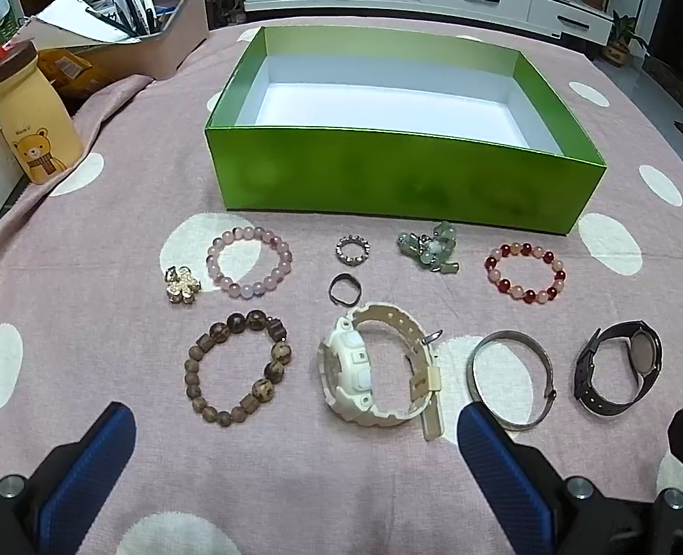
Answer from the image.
Operator: Identify whichever of the point at (105,466) and the green box at (397,175) lies farther from the camera.
A: the green box at (397,175) B: the point at (105,466)
Robot: A
Operator: Camera distance of the dark watch at (615,367)?
A: 40 centimetres B: 22 centimetres
Robot: B
Operator: Give an estimate of the distance between the green box at (397,175) and the dark watch at (615,367).
A: 20 centimetres B: 13 centimetres C: 9 centimetres
Robot: A
Operator: Compare the depth of the point at (111,15) and the point at (232,169); which is closer to the camera?
A: the point at (232,169) B: the point at (111,15)
Robot: A
Operator: How far back from the lens is the point at (385,427)?
A: 20 centimetres B: 14 centimetres C: 10 centimetres
Robot: A
Operator: Find the distance between the point at (290,309) and the camera.
A: 40 centimetres B: 24 centimetres
Robot: B
Operator: Depth estimate for the point at (420,302), please.
A: 14 centimetres B: 24 centimetres
Robot: B
